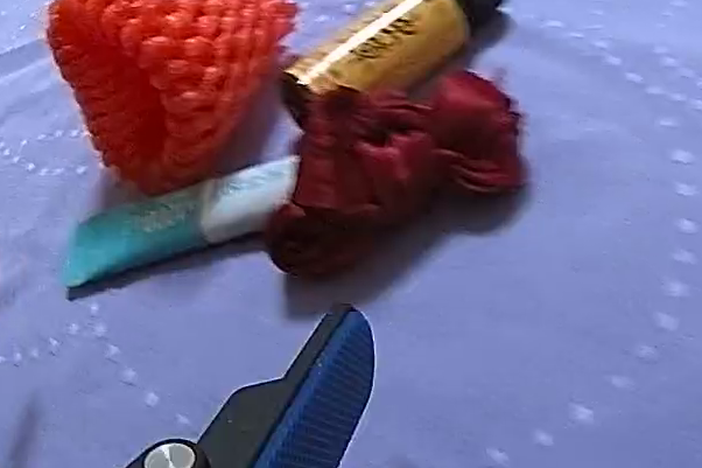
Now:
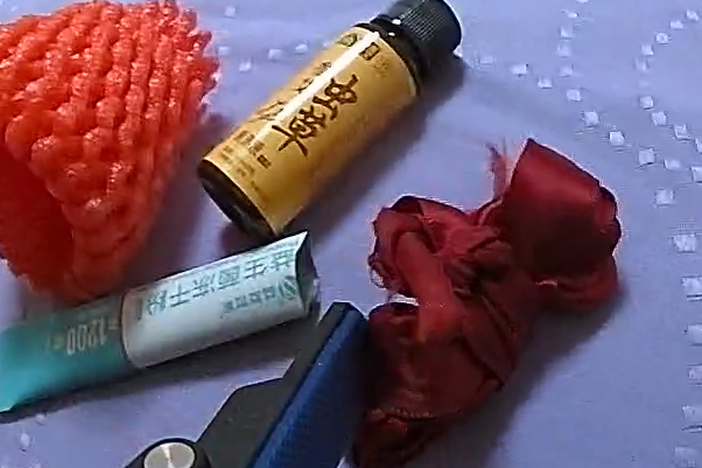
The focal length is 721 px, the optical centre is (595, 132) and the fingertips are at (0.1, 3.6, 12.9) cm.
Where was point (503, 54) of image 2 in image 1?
[542, 11]
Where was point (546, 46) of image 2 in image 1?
[580, 6]
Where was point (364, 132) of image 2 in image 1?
[421, 61]
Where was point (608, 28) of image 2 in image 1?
out of view
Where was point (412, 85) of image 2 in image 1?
[464, 26]
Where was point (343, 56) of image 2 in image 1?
[408, 0]
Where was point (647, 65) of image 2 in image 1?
[665, 23]
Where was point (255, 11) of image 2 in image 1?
out of view
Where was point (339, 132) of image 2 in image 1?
[401, 58]
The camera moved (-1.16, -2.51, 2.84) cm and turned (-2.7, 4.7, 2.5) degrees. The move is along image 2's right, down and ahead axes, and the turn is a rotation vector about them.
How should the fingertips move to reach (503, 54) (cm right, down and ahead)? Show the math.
Same point in image 1: (542, 11)
Lens distortion: small
Corrected for the turn = (542, 11) rotated by (2.7, -4.7, -2.5) degrees = (475, -22)
Disparity in y = -22 − 54 = -76 px
Pixels from centre = -22 − 132 = -154 px
Depth = (focal length × move down − pixels from centre × move ahead) ÷ disparity = (721 × (-2.51) − (-154) × 2.84) ÷ (-76) = (-1809.71 − (-437.36)) ÷ (-76) = -1372.35 ÷ (-76) = 18.1 cm
Right of the camera = (x − centre x) × depth ÷ focal length = (503 − 595) × 18.1 ÷ 721 = -2.3 cm
Down from the camera = (y − centre y) × depth ÷ focal length = (54 − 132) × 18.1 ÷ 721 = -2.0 cm
Offset = (right, down, depth) − fingertips = (-2.3, -2.0, 18.1) − (0.1, 3.6, 12.9) = (-2.4, -5.6, 5.2) cm
Between the fingers? no
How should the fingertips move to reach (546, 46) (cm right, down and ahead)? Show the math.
Same point in image 1: (580, 6)
Lens distortion: small
Corrected for the turn = (580, 6) rotated by (2.7, -4.7, -2.5) degrees = (514, -28)
Disparity in y = -28 − 46 = -74 px
Pixels from centre = -28 − 132 = -160 px
Depth = (focal length × move down − pixels from centre × move ahead) ÷ disparity = (721 × (-2.51) − (-160) × 2.84) ÷ (-74) = (-1809.71 − (-454.4)) ÷ (-74) = -1355.31 ÷ (-74) = 18.3 cm
Right of the camera = (x − centre x) × depth ÷ focal length = (546 − 595) × 18.3 ÷ 721 = -1.2 cm
Down from the camera = (y − centre y) × depth ÷ focal length = (46 − 132) × 18.3 ÷ 721 = -2.2 cm
Offset = (right, down, depth) − fingertips = (-1.2, -2.2, 18.3) − (0.1, 3.6, 12.9) = (-1.3, -5.8, 5.4) cm
Between the fingers? no
